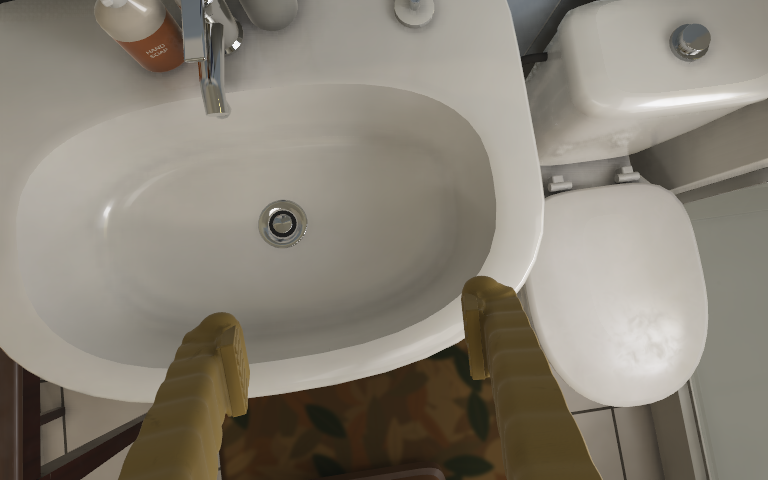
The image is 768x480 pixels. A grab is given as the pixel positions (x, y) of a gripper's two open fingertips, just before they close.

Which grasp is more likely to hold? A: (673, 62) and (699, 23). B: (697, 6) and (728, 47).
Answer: A

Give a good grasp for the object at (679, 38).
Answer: [[672, 24], [705, 64]]

